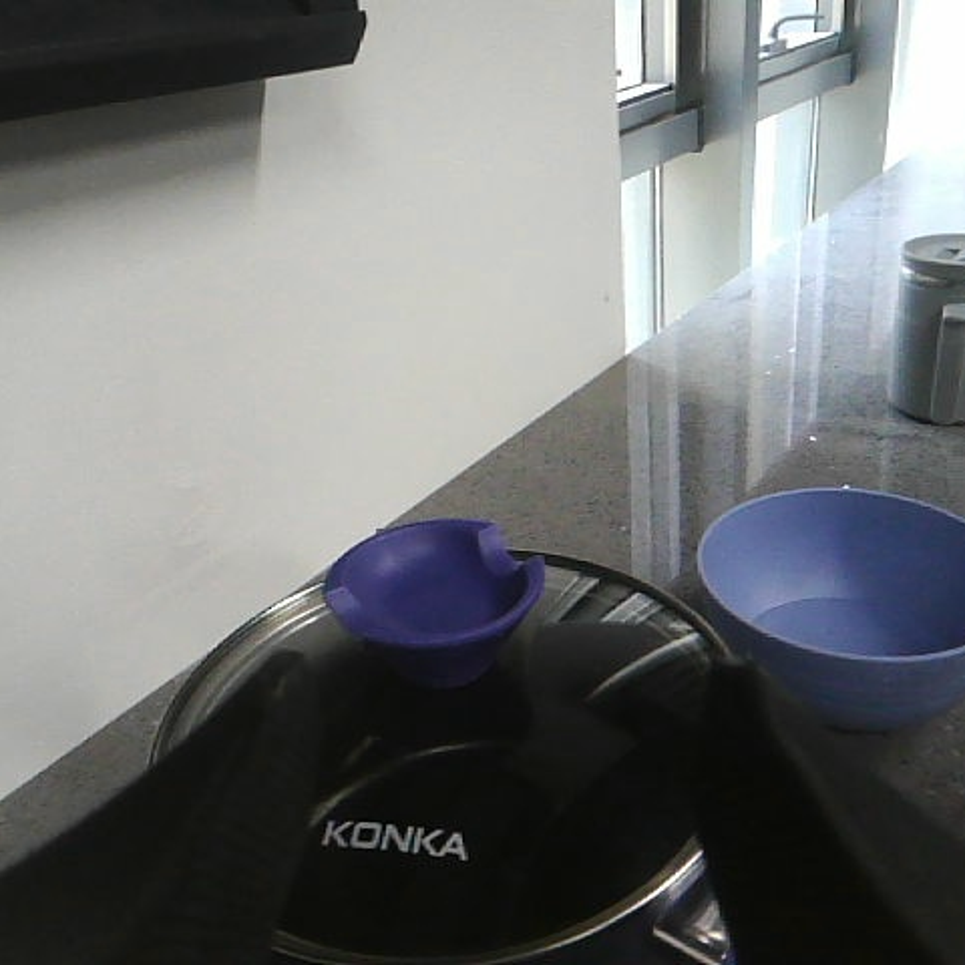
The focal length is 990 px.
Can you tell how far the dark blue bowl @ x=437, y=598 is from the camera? 28.3 cm
